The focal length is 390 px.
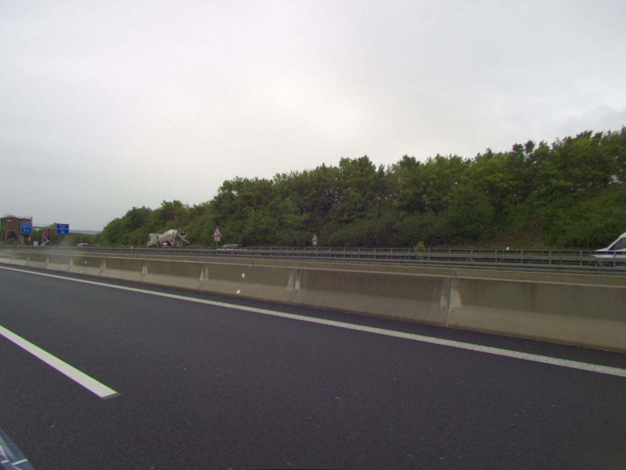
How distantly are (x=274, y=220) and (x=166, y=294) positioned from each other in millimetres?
52234

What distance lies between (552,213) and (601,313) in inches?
1543

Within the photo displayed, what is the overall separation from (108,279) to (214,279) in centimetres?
656

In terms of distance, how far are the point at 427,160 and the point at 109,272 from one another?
46786 millimetres

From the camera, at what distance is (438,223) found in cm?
4438

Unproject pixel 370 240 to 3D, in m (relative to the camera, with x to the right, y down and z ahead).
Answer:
(7.21, 0.71, 49.82)

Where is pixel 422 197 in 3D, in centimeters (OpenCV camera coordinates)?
(1328, -442, 4796)

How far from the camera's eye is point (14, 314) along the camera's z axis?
7.86m

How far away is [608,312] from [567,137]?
44.8 meters

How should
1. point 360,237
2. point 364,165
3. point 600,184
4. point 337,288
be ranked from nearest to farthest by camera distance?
1. point 337,288
2. point 600,184
3. point 360,237
4. point 364,165

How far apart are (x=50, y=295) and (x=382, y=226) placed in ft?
135

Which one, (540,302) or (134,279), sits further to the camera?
(134,279)

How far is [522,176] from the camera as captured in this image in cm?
4221

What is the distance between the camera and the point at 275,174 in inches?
2710

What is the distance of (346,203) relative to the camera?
179 feet

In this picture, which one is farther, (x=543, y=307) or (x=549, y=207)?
(x=549, y=207)

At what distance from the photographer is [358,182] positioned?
180 ft

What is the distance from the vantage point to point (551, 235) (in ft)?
125

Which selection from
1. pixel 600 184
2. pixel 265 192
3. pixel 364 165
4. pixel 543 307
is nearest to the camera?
pixel 543 307

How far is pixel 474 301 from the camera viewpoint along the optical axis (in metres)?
6.31

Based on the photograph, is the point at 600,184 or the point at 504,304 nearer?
the point at 504,304

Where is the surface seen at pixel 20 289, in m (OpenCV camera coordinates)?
(-9.18, 1.66, 11.88)

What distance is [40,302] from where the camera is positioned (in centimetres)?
944
